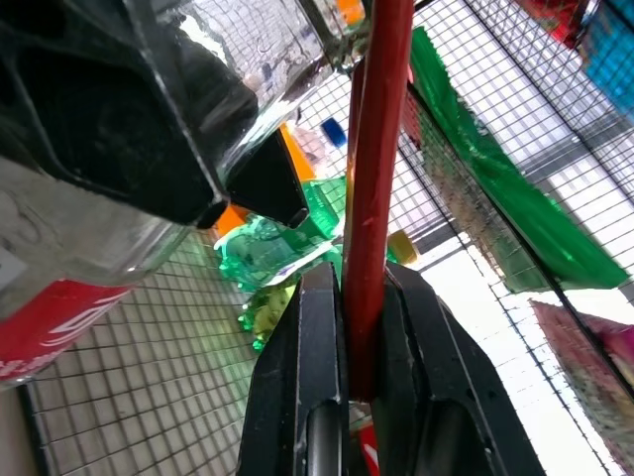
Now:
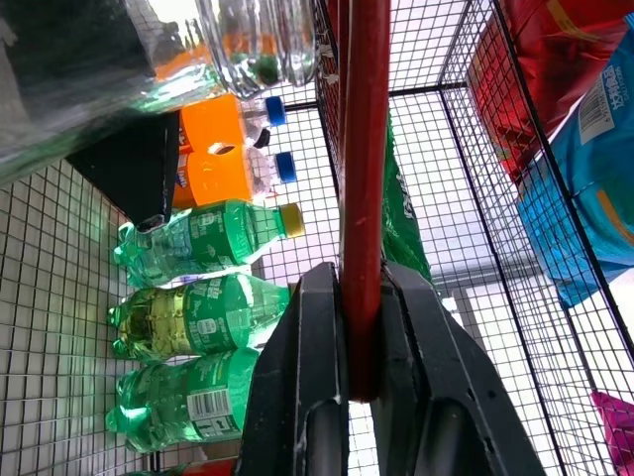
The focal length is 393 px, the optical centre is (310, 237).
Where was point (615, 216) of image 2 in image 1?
out of view
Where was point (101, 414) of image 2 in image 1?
hidden
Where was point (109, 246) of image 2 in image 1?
[214, 266]
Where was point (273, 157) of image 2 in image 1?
[319, 127]
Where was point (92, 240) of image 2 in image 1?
[200, 266]
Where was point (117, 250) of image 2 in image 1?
[222, 266]
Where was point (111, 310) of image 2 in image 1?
[240, 318]
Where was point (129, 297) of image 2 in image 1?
[248, 302]
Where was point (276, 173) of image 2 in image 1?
[327, 141]
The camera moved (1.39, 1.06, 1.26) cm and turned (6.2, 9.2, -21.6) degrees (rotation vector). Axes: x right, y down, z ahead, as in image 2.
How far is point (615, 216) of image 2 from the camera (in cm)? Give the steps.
Match in image 1: out of view, so can't triangulate
Estimated depth ≈ 22.8 cm
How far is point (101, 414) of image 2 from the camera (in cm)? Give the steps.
Match in image 1: hidden, so can't triangulate
Estimated depth ≈ 27.3 cm
